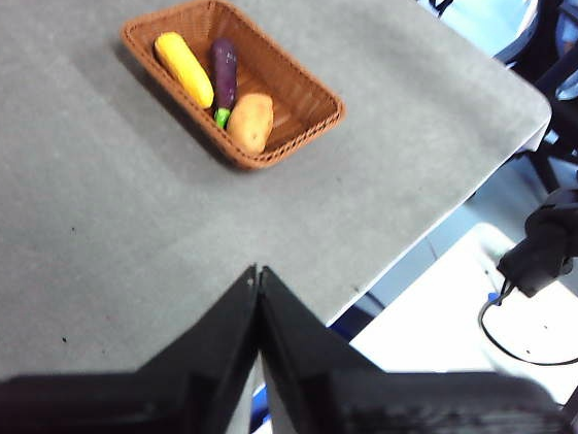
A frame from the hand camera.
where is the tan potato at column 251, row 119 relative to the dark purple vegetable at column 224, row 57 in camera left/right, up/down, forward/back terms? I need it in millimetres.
42 right; 102 down; 81 back
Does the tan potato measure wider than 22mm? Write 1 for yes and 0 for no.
1
